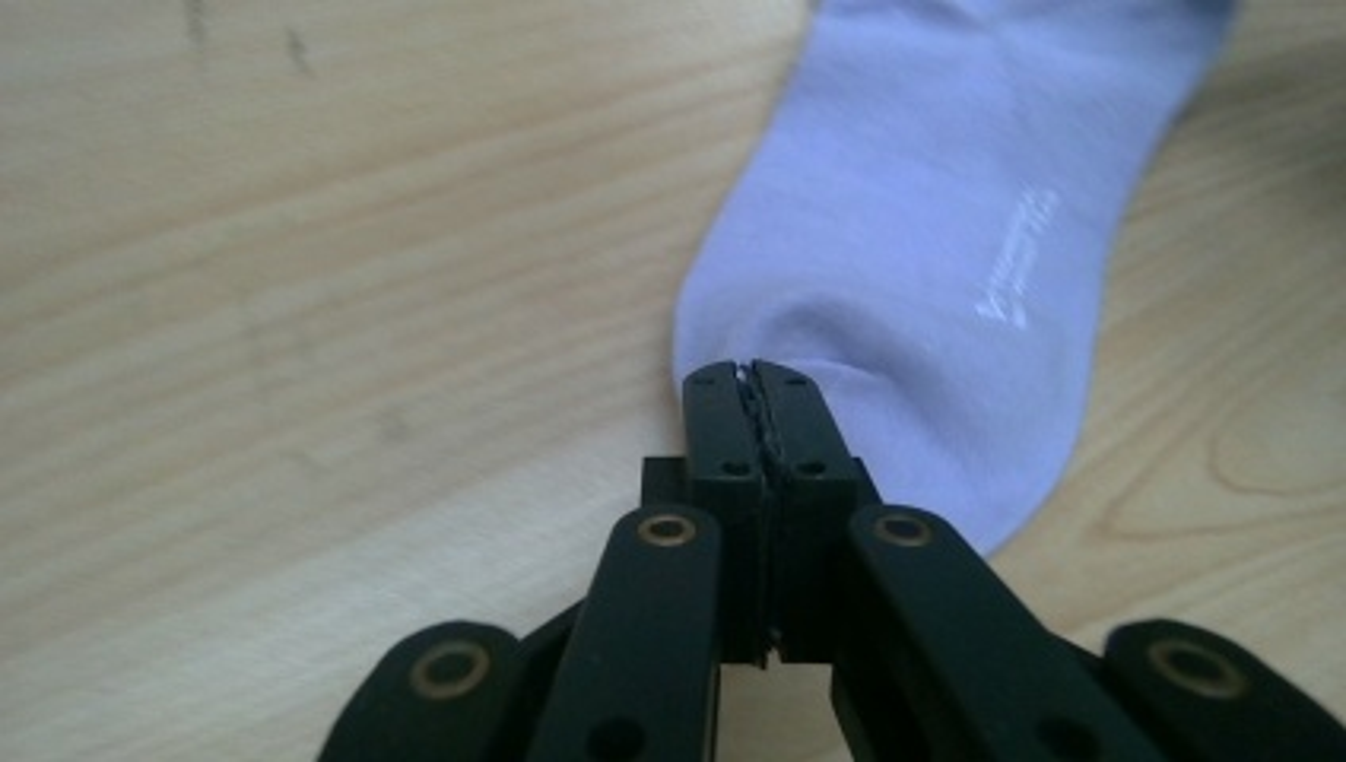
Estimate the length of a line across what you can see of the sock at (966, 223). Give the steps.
Real size ≈ 8.2 cm
Endpoints: (759, 147), (1104, 275)
Size in pixels = √((1104 − 759)² + (275 − 147)²) = 368 px
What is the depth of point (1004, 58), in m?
0.166
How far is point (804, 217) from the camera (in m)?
0.144
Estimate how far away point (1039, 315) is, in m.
0.144
